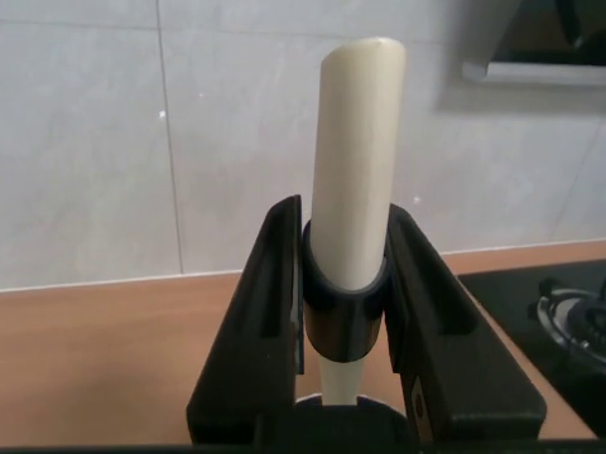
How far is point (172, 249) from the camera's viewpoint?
0.729 metres

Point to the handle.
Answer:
(355, 164)

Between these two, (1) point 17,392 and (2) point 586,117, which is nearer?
(1) point 17,392

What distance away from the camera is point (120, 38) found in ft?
1.756

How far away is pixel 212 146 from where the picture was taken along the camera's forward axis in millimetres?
642

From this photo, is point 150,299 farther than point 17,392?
Yes

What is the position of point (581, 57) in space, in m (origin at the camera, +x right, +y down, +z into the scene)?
(0.401, -0.245, 0.583)

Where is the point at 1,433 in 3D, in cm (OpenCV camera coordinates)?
(-32.2, 22.1, 43.5)

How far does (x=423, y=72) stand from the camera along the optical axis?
650mm

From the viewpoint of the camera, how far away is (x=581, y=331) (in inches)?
26.59

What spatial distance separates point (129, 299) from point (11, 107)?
313 mm

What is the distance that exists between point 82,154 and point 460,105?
0.608 m

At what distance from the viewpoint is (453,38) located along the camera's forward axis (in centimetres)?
63.3

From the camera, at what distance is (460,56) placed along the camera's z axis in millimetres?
649

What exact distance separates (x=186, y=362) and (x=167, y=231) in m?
0.250

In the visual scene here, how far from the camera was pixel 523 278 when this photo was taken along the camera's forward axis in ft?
2.694

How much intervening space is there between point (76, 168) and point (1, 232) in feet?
0.553

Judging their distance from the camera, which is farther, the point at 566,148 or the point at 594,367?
the point at 566,148
